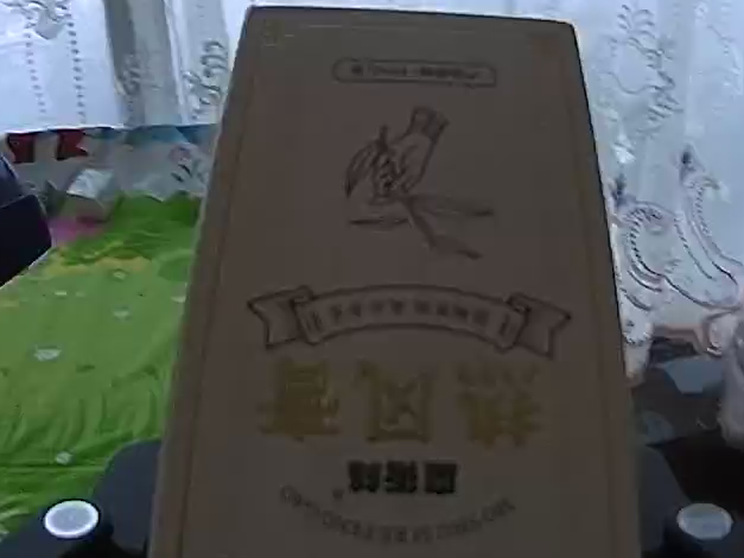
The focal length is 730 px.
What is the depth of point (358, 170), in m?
0.093
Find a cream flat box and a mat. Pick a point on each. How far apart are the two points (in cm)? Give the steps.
Cream flat box: at (393, 375), depth ≈ 7.9 cm
Mat: at (24, 375), depth ≈ 48.4 cm
Offset across the image ≈ 29.9 cm
Depth offset = 48.4 - 7.9 = 40.5 cm
Distance = sqrt(offset across the image^2 + depth offset^2) = sqrt(29.9^2 + 40.5^2) = 50.3 cm
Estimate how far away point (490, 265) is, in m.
0.086
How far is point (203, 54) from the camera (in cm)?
81.8
